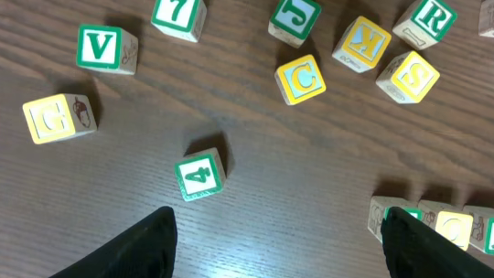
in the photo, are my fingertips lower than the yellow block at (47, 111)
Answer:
Yes.
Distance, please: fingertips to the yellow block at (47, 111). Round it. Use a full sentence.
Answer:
Right now, the yellow block at (47, 111) is 20 cm from the gripper tips.
